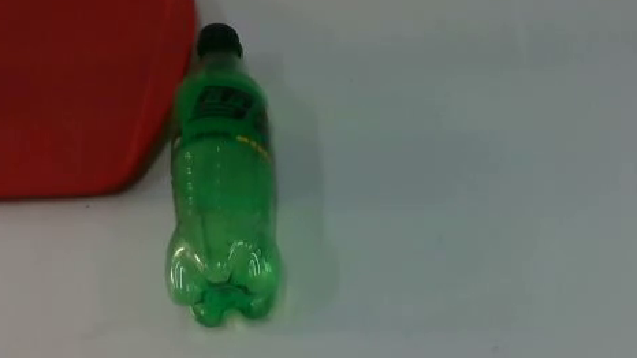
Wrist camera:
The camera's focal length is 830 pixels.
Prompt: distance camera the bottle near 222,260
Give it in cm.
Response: 44.7cm

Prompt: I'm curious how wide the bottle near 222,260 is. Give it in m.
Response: 0.057m

